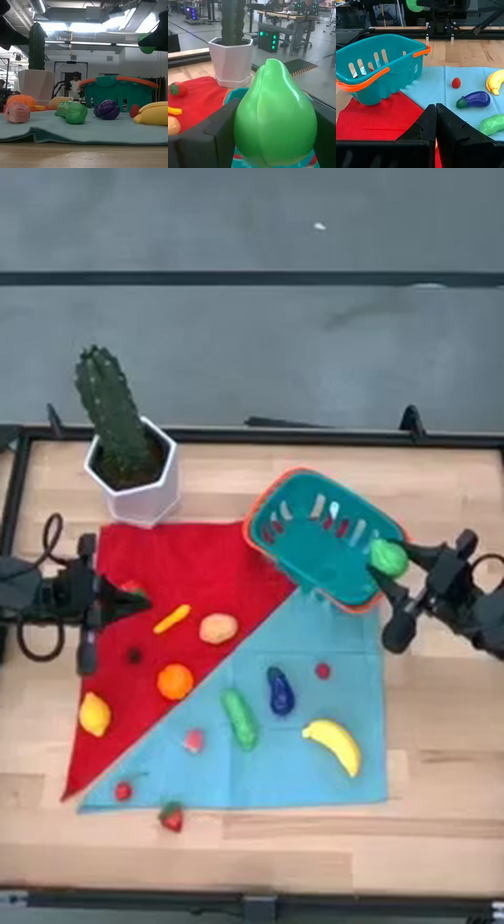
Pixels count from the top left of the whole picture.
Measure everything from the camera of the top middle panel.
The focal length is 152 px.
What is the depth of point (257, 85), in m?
0.083
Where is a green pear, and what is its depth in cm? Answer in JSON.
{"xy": [276, 114], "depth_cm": 7.1}
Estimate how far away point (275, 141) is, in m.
0.068
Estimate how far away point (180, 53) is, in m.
0.712
